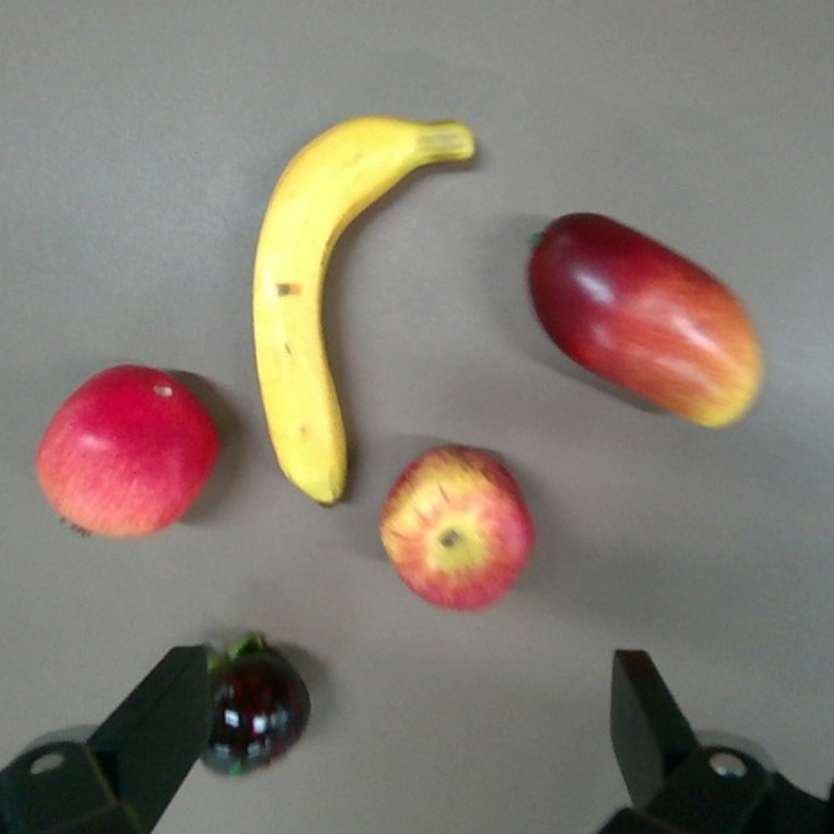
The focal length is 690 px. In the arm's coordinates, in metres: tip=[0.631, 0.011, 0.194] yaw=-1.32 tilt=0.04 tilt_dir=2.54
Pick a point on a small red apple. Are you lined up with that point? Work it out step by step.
Small red apple: pixel (126, 456)
Going straight down, the gripper lands at: (437, 538)
Error right in the image ~ -0.133 m
Error up in the image ~ 0.038 m
Image right, in the arm's axes = (cos(yaw), sin(yaw)) = (cos(-1.32), sin(-1.32)) = (0.248, -0.969)
Image up, in the arm's axes = (-sin(yaw), cos(yaw)) = (0.969, 0.248)
Move = error right * image right + error up * image up = -0.133 * (0.248, -0.969) + 0.038 * (0.969, 0.248) = (0.004, 0.138) m
New position = tip + move = (0.631, 0.011) + (0.004, 0.138) = (0.635, 0.149) m
Distance to move = sqrt(0.004**2 + 0.138**2) = 0.138 m
Lined up (within 0.02 m)? 0.138 >= 0.02, so no
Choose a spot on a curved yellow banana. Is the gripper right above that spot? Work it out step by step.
Curved yellow banana: pixel (347, 168)
Going straight down, the gripper lands at: (437, 538)
Error right in the image ~ -0.037 m
Error up in the image ~ 0.162 m
Image right, in the arm's axes = (cos(yaw), sin(yaw)) = (cos(-1.32), sin(-1.32)) = (0.248, -0.969)
Image up, in the arm's axes = (-sin(yaw), cos(yaw)) = (0.969, 0.248)
Move = error right * image right + error up * image up = -0.037 * (0.248, -0.969) + 0.162 * (0.969, 0.248) = (0.148, 0.076) m
New position = tip + move = (0.631, 0.011) + (0.148, 0.076) = (0.779, 0.087) m
Distance to move = sqrt(0.148**2 + 0.076**2) = 0.166 m
Lined up (within 0.02 m)? 0.166 >= 0.02, so no
